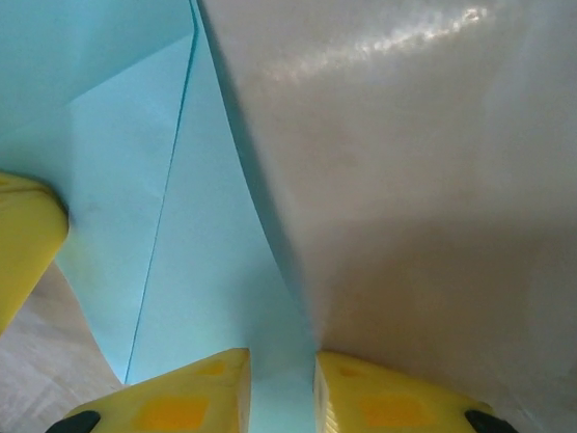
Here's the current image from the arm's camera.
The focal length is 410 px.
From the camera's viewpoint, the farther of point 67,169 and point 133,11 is point 67,169.
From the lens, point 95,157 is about 9.9cm away.
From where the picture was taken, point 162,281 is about 10.9cm away.
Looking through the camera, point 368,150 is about 6.3cm away.
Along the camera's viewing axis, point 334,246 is 7.4cm out.
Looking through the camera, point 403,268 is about 6.9cm away.
